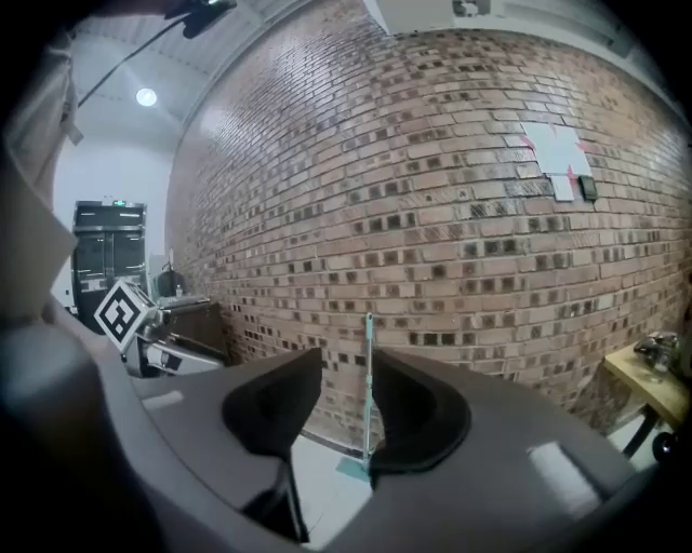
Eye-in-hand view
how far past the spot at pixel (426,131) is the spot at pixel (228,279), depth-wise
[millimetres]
634mm.
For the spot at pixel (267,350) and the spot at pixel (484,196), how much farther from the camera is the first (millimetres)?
533mm.
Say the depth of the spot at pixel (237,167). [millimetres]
971mm.
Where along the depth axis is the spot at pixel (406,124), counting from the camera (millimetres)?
484mm.
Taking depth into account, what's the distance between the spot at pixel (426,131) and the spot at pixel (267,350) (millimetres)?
1403mm.
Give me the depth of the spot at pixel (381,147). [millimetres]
539mm.
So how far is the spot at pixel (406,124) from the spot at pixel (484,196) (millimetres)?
397mm.
